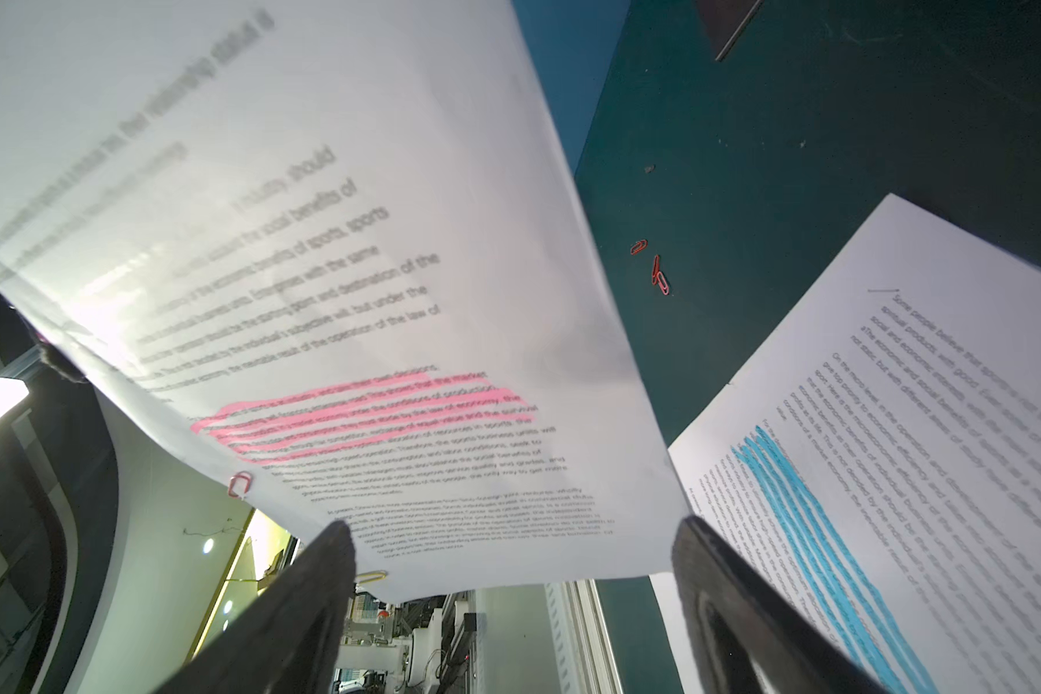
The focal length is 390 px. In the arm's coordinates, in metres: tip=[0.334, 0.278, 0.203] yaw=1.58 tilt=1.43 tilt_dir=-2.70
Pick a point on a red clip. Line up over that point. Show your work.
Red clip: at (239, 485)
Going straight down, the gripper lands at: (1014, 584)
Gap right in the picture ~ -0.123 m
Gap up in the picture ~ 0.038 m
Picture right, in the arm's axes = (cos(yaw), sin(yaw)) = (cos(1.58), sin(1.58)) = (-0.009, 1.000)
Picture up, in the arm's axes = (-sin(yaw), cos(yaw)) = (-1.000, -0.009)
Move = gap right * picture right + gap up * picture up = -0.123 * (-0.009, 1.000) + 0.038 * (-1.000, -0.009) = (-0.037, -0.123) m
Target = tip + move = (0.334, 0.278) + (-0.037, -0.123) = (0.297, 0.155) m
Length of the move = sqrt((-0.037)**2 + (-0.123)**2) = 0.128 m
Lined up before moving (within 0.02 m)? 0.128 >= 0.02, so no
